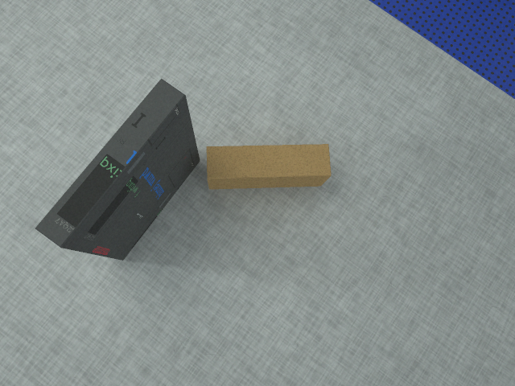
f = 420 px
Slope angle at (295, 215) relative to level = 0 degrees
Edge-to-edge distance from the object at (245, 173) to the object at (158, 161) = 0.4 in
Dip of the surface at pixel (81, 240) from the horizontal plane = 90 degrees
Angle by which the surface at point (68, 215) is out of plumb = 90 degrees
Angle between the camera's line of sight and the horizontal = 77 degrees
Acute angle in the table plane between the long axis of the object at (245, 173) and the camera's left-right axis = 3 degrees
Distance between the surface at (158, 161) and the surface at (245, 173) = 4.4 in
